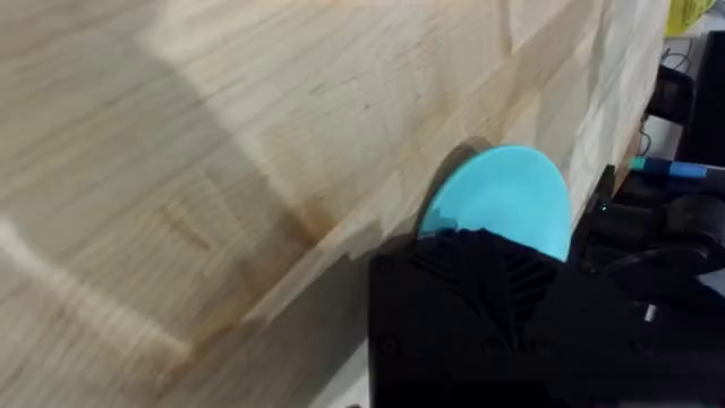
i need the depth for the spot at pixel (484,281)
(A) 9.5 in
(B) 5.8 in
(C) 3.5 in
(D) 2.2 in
B
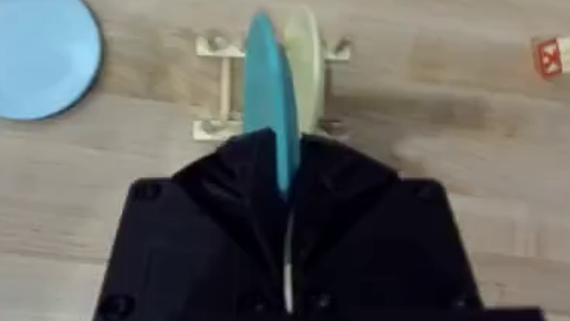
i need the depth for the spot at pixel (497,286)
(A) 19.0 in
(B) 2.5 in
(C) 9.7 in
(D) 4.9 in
A
